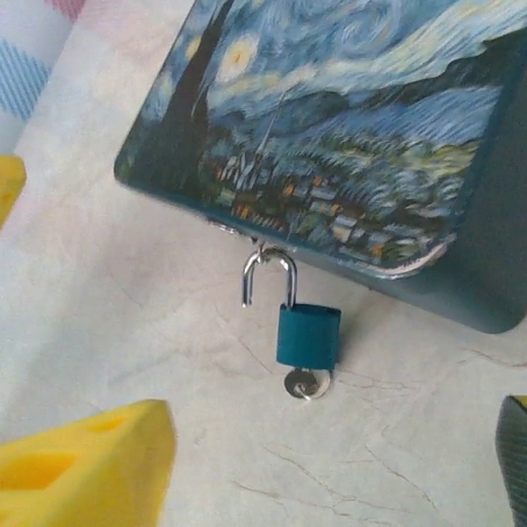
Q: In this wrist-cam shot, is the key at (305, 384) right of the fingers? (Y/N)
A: N.
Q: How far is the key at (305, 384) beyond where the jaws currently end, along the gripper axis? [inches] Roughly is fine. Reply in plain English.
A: Along where the gripper points, the separation between its tips and the key at (305, 384) is 3in.
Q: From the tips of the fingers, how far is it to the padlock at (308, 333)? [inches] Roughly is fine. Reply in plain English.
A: The separation between the fingertips and the padlock at (308, 333) measures 3in.
